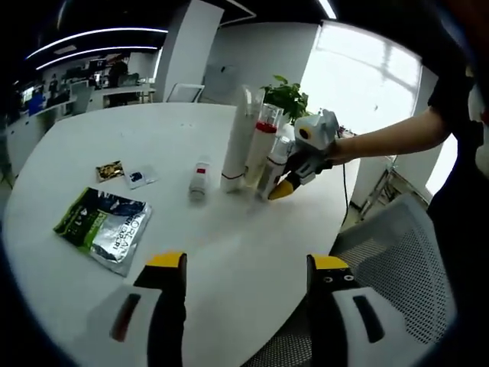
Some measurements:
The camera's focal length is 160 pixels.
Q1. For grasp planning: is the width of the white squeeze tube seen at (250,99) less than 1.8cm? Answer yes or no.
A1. No.

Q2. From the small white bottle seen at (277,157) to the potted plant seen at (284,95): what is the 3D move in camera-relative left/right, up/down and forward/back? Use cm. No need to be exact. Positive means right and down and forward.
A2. [17, -48, 59]

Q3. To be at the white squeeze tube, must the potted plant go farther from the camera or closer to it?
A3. closer

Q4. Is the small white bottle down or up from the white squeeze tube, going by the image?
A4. down

